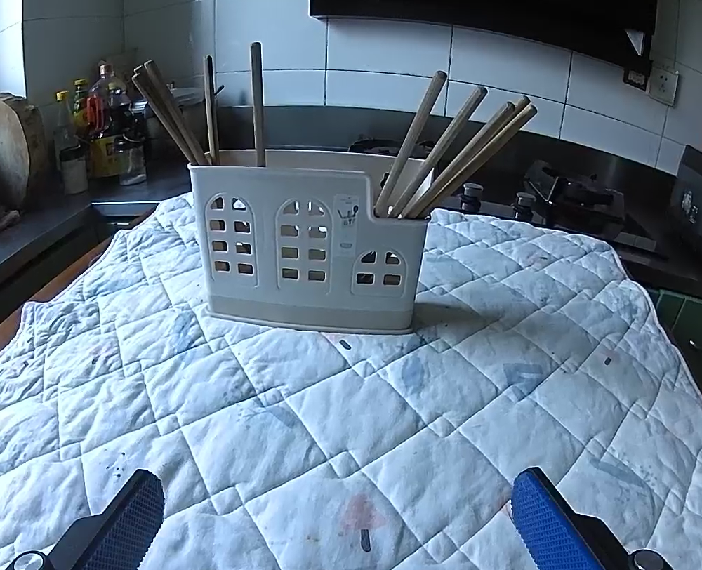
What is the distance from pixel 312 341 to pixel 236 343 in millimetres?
65

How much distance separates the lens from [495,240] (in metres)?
0.586

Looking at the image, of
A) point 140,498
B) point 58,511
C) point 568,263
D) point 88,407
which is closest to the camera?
point 140,498

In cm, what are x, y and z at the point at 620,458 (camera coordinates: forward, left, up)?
(25.9, -20.5, -12.0)

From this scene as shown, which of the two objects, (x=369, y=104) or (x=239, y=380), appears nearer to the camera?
(x=239, y=380)

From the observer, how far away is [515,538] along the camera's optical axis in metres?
0.207

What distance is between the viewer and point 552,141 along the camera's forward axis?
1.050 m

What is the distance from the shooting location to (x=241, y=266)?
362mm

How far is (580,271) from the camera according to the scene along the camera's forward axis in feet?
1.723

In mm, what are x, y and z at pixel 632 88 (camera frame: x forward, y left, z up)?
(938, -781, 585)

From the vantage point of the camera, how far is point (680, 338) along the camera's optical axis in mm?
692

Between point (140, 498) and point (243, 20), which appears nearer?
point (140, 498)

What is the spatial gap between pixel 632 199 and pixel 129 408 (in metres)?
1.291

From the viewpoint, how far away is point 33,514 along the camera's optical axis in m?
0.188

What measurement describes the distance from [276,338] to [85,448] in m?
0.180

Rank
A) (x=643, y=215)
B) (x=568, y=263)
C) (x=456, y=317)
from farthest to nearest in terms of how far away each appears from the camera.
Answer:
1. (x=643, y=215)
2. (x=568, y=263)
3. (x=456, y=317)

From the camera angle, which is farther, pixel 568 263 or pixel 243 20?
pixel 243 20

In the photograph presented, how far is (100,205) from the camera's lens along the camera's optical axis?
779mm

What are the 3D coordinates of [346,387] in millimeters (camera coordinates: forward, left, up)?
(314, 3, -76)

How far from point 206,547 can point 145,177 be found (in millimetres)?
898

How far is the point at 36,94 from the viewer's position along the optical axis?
0.796 meters

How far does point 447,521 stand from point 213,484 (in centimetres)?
14.3

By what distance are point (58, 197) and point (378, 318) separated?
866mm
